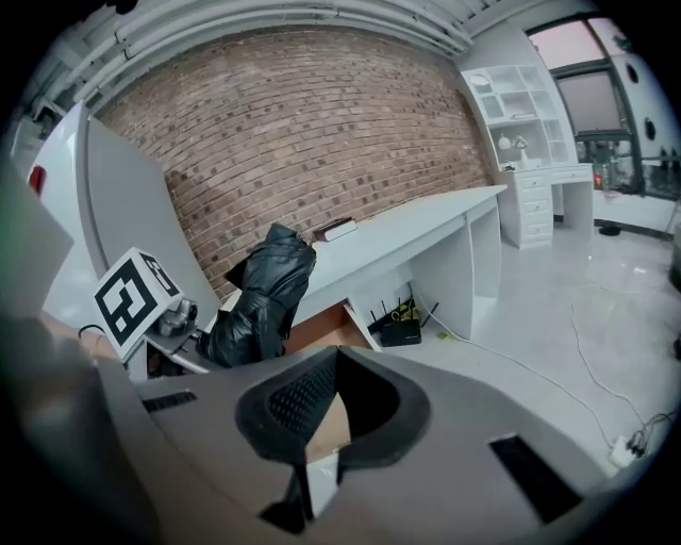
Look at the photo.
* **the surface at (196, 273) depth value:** 580 mm.
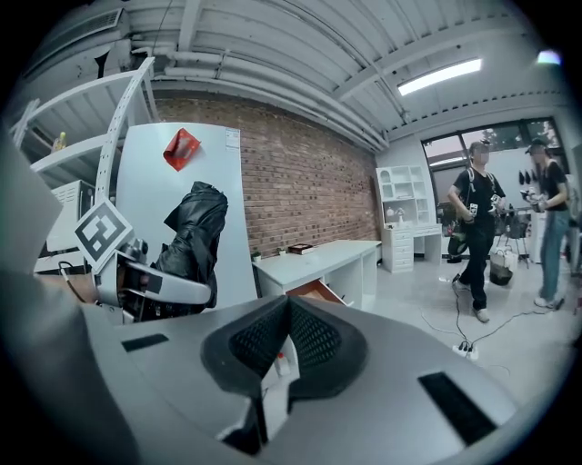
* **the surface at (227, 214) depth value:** 531 mm.
